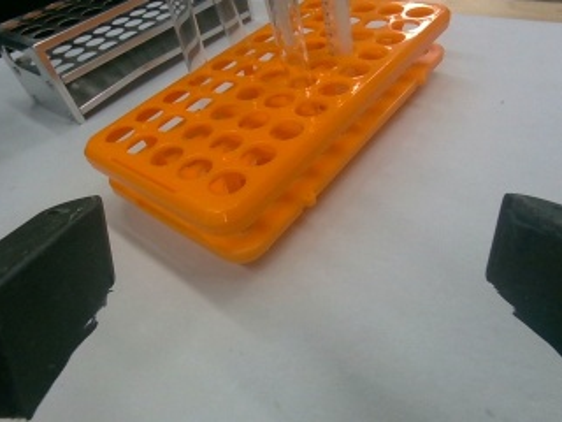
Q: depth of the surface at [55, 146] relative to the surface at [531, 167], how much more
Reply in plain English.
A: About 101 mm further away.
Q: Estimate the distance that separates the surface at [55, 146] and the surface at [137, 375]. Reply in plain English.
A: Around 237 mm.
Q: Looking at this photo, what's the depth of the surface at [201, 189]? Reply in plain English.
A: About 173 mm from the camera.
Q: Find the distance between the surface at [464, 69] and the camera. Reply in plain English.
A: The camera is 305 mm from the surface at [464, 69].
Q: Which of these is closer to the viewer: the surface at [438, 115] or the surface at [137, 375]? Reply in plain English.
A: The surface at [137, 375] is closer.
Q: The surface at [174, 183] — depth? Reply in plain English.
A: About 179 mm from the camera.
